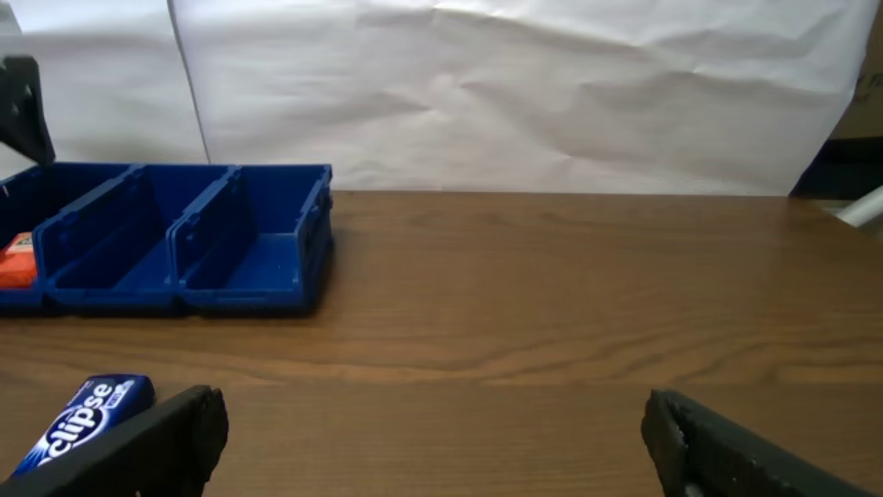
Tell me whether the blue pack sits left of the fingers. Return a boolean. true
In the gripper frame, what's the up/down move from the current aim to the blue pack? (in inches) 5 inches down
How far is the blue pack beyond where the jaws currently end, along the gripper axis? (in inches) around 5 inches
